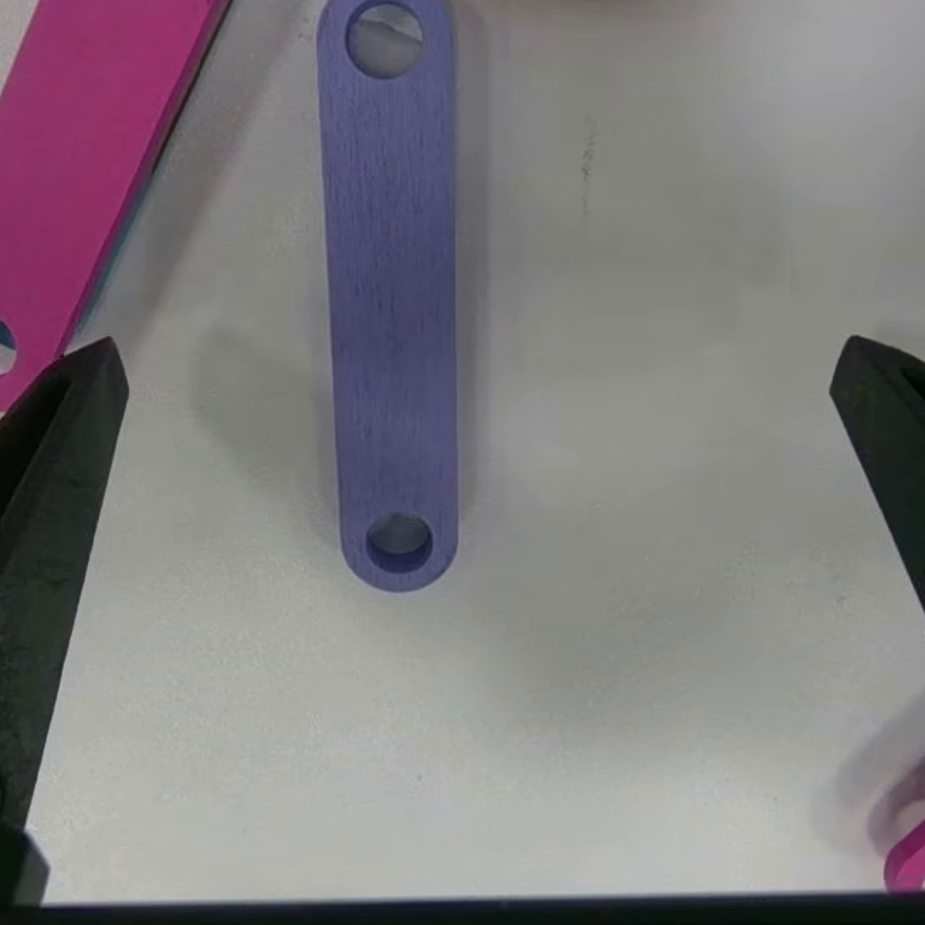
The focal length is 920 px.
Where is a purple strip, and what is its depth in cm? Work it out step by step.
Position in the image: (386, 114)
Edges: (327, 283), (455, 277)
Apparent span = √((455 - 327)² + (283 - 277)²) = 128 px
Actual span ≈ 1.8 cm
Depth = focal length · actual span / apparent span = 920 · 1.8 / 128 = 12.9 cm
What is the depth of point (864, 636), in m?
0.15
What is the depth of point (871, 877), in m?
0.16
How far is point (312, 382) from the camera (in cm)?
13.8
